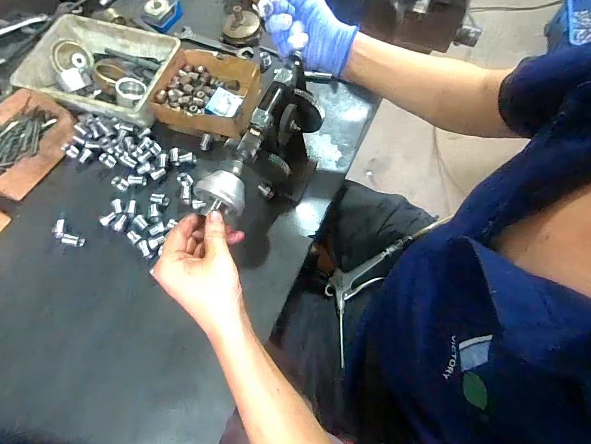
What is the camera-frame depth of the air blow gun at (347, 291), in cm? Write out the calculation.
Opposite edges: (452, 215), (341, 368)
True size parallel to the image plane ≈ 33.8 cm
Size in the image = sqrt((452 - 341)^2 + (368 - 215)^2) = 189 px
Focal length ≈ 320 px
Distance from the camera = focal length * true size / size in the image = 320 * 33.8 / 189 = 57.2 cm
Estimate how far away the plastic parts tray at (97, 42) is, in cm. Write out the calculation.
Opposite edges: (9, 78), (154, 116)
True size parallel to the image plane ≈ 26.9 cm
Size in the image = sqrt((154 - 9)^2 + (116 - 78)^2) = 150 px
Distance from the camera = focal length * true size / size in the image = 320 * 26.9 / 150 = 57.4 cm
